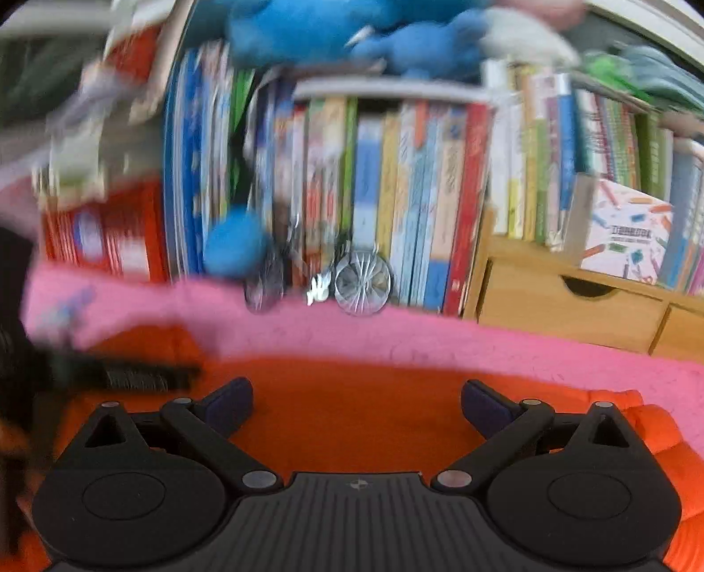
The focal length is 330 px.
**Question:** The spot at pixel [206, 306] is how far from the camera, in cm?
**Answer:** About 34.2 centimetres.

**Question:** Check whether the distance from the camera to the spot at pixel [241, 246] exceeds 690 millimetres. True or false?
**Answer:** false

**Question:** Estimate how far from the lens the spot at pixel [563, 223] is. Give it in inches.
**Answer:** Its depth is about 12.5 inches.

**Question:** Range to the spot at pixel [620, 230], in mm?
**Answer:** Close to 245 millimetres.

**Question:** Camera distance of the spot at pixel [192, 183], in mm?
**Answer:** Maybe 340 millimetres.

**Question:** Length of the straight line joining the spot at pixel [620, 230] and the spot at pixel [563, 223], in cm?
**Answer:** Close to 7.8 centimetres.

